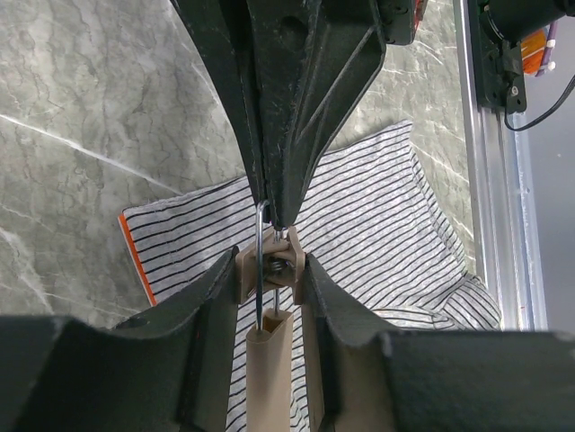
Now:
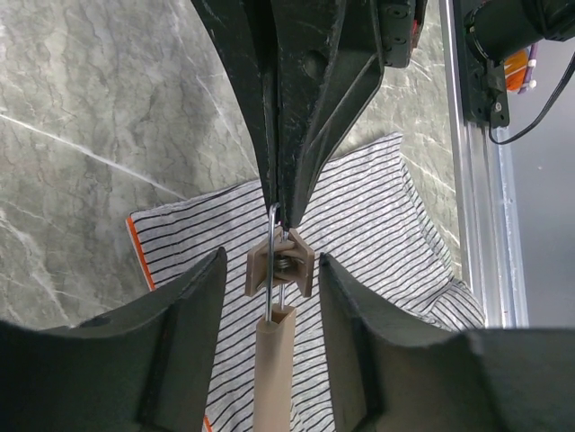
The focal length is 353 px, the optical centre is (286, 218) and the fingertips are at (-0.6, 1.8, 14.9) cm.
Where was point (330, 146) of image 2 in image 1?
[326, 134]
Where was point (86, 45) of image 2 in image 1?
[73, 32]
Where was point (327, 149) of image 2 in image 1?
[323, 139]
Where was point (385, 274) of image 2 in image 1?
[395, 270]
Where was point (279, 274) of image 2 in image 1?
[272, 278]
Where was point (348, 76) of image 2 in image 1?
[342, 53]
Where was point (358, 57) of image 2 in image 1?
[352, 31]
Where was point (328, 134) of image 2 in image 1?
[324, 121]
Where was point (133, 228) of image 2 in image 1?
[126, 225]
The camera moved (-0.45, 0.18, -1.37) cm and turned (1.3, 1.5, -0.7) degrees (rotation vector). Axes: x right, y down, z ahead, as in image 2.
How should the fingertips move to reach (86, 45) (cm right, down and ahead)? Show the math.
In image 1: (73, 32)
Lens distortion: small
With the camera's turn undone = (73, 32) rotated by (-1.3, -1.5, 0.7) degrees = (65, 37)
Disparity in x = 65 − 86 = -21 px
Pixels from centre = 65 − 286 = -221 px
Depth = (focal length × move right − pixels from centre × move ahead) ÷ disparity = (353 × (-0.45) − (-221) × (-1.37)) ÷ (-21) = (-158.85 − 302.77) ÷ (-21) = -461.62 ÷ (-21) = 22.0 cm
Right of the camera ≈ -12.6 cm
Down from the camera ≈ -10.9 cm
From the fingertips = (right, down, depth) − fingertips = (-12.6, -10.9, 22.0) − (-0.6, 1.8, 14.9) = (-12.0, -12.7, 7.1) cm
Between the fingers? no
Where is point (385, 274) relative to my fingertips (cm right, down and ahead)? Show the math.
In image 1: (395, 270)
Lens distortion: small
With the camera's turn undone = (395, 270) rotated by (-1.3, -1.5, 0.7) degrees = (385, 279)
Disparity in y = 279 − 274 = 5 px, too small to triangulate
Depth ≈ 29.9 cm
Right of the camera = (x − centre x) × depth ÷ focal length = (385 − 286) × 29.9 ÷ 353 = 8.4 cm
Down from the camera = (y − centre y) × depth ÷ focal length = (274 − 218) × 29.9 ÷ 353 = 4.7 cm
From the fingertips = (right, down, depth) − fingertips = (8.4, 4.7, 29.9) − (-0.6, 1.8, 14.9) = (9.0, 2.9, 15.0) cm
Between the fingers? no
